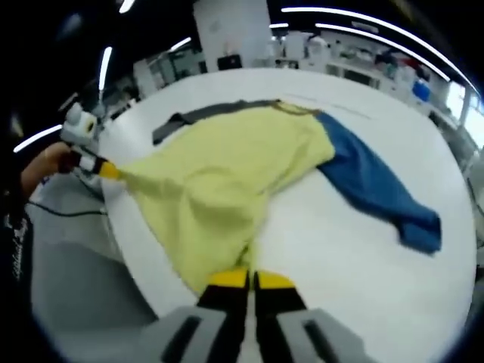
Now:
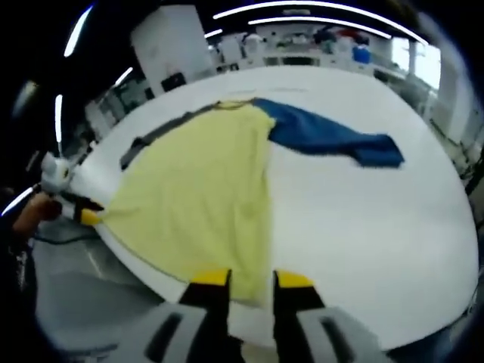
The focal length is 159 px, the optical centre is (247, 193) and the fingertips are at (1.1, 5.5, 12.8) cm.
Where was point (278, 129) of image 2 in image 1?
[334, 162]
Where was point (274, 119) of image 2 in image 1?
[334, 148]
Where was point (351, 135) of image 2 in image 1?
[410, 204]
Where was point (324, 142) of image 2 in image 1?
[379, 202]
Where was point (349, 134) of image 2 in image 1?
[408, 203]
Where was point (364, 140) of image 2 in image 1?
[420, 216]
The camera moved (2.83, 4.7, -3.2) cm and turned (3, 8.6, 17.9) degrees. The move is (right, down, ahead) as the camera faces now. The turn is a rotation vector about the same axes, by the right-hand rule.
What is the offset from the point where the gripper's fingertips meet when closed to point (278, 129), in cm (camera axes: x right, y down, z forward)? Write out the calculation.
In image 1: (334, 162)
Lens distortion: noticeable, but triangulation still works here
With the camera's turn undone = (334, 162) rotated by (-3, -8.6, -17.9) degrees = (294, 152)
Parallax in y = 152 − 129 = 23 px
Pixels from centre = 152 − 193 = -41 px
Depth = (focal length × move down − pixels from centre × move ahead) / parallax = (159 × 4.7 − (-41) × (-3.2)) / 23 = (747.3 − 131.2) / 23 = 616.1 / 23 = 26.8 cm
Right of the camera ≈ 5.6 cm
Down from the camera ≈ -11.7 cm
Offset = (right, down, depth) − fingertips = (5.6, -11.7, 26.8) − (1.1, 5.5, 12.8) = (4.5, -17.2, 14.0) cm
Between the fingers? no
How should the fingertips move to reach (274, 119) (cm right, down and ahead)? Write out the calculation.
In image 1: (334, 148)
Lens distortion: noticeable, but triangulation still works here
With the camera's turn undone = (334, 148) rotated by (-3, -8.6, -17.9) degrees = (289, 140)
Parallax in y = 140 − 119 = 21 px
Pixels from centre = 140 − 193 = -53 px
Depth = (focal length × move down − pixels from centre × move ahead) / parallax = (159 × 4.7 − (-53) × (-3.2)) / 21 = (747.3 − 169.6) / 21 = 577.7 / 21 = 27.5 cm
Right of the camera ≈ 5.1 cm
Down from the camera ≈ -14.1 cm
Offset = (right, down, depth) − fingertips = (5.1, -14.1, 27.5) − (1.1, 5.5, 12.8) = (4.0, -19.6, 14.7) cm
Between the fingers? no
